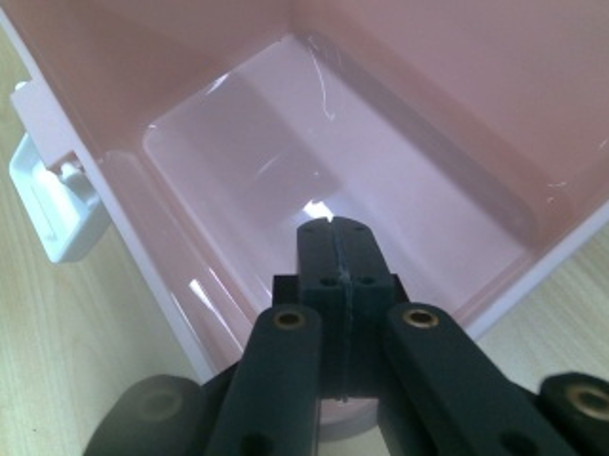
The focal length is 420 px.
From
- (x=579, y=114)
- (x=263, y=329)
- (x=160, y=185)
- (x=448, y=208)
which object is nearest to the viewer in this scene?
(x=263, y=329)

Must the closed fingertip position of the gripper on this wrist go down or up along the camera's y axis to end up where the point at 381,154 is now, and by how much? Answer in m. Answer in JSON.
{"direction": "up", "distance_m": 0.048}

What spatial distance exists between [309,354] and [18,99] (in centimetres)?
10.6

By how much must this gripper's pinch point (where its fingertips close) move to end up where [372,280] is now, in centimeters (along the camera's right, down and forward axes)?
(0.8, 0.4, -2.9)

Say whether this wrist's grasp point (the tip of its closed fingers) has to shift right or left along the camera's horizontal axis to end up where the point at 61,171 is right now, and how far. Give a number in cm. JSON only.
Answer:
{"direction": "left", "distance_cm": 7.1}

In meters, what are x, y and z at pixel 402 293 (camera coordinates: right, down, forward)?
(0.020, 0.014, 0.087)

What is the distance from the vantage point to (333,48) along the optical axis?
10.62 inches

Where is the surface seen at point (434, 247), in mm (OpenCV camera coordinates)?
(67, 10, 214)

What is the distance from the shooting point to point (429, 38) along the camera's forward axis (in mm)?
223

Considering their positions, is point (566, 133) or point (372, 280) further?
point (566, 133)

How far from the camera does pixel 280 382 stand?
57 mm

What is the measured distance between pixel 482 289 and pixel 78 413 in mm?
207

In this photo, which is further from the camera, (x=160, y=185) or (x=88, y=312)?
(x=160, y=185)

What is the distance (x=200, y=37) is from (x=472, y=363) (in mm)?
241

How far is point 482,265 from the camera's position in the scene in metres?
0.209

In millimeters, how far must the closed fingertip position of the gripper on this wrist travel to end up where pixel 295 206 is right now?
120

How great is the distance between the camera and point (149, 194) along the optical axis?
0.240 metres

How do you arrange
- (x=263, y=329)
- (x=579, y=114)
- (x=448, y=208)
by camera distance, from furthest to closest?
(x=448, y=208), (x=579, y=114), (x=263, y=329)

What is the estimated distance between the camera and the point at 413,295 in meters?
0.206

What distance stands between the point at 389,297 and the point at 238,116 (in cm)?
20.5

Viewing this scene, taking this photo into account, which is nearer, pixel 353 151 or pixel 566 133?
pixel 566 133

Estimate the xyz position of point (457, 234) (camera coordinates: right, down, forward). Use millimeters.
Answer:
(79, 3, 216)

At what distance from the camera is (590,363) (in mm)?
186

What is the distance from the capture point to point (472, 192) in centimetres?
22.2

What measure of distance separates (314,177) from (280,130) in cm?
4.0

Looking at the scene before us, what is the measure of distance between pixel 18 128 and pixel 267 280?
0.705 ft

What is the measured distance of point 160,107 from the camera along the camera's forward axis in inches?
10.26
